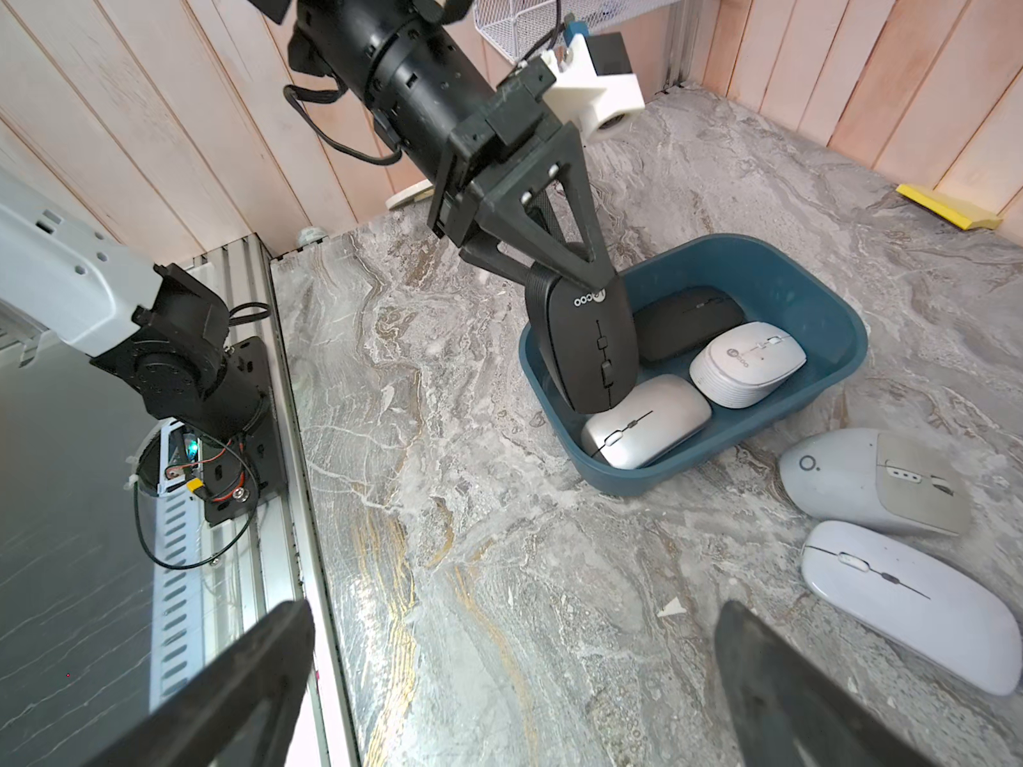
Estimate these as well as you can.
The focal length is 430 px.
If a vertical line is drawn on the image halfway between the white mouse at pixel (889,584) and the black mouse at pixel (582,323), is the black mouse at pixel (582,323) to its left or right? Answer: Left
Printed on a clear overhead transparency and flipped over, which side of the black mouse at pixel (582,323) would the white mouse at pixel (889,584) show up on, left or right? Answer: Left
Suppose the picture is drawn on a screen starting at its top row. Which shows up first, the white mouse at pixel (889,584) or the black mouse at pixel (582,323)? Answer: The black mouse
